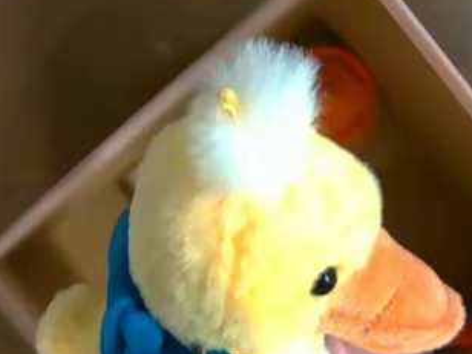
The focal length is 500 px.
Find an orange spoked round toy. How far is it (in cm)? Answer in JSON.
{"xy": [347, 86], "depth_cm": 25.5}
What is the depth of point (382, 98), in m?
0.27
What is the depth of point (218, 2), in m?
0.27
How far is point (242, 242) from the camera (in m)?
0.09
